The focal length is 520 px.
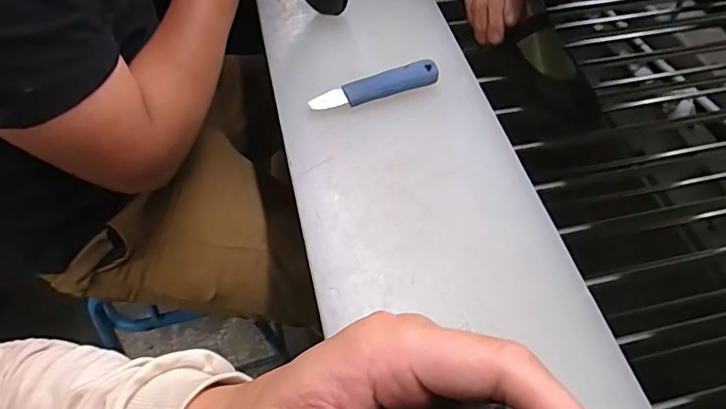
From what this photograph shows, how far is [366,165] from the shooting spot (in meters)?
0.554

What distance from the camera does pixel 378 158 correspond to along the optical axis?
559 mm

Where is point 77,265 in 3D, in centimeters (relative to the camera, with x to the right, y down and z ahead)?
(-35.0, 7.4, 64.0)

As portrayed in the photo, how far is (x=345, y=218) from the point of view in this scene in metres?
0.514

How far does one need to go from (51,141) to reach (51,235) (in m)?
0.232

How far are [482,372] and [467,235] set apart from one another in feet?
1.136

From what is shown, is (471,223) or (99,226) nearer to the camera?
(471,223)

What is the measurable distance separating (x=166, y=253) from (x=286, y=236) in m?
0.152

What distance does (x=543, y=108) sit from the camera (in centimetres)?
68.7

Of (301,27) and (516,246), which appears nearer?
(516,246)

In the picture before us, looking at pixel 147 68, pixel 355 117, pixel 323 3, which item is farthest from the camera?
pixel 323 3

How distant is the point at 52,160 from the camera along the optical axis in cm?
45.2

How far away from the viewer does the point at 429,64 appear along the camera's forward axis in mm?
614

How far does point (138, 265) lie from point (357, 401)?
1.818 feet

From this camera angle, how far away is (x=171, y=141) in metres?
0.503

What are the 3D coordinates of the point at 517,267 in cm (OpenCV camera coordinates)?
(14.8, 6.1, 50.2)

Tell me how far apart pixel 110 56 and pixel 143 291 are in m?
0.331

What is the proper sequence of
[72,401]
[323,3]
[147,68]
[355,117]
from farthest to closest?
[323,3]
[355,117]
[147,68]
[72,401]

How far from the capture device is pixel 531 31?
0.681 meters

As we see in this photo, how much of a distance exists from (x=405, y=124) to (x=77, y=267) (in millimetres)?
433

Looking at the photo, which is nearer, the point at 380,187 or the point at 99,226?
the point at 380,187

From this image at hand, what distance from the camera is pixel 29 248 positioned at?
2.059 feet

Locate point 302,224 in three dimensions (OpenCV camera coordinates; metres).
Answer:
(-0.060, 0.020, 0.516)
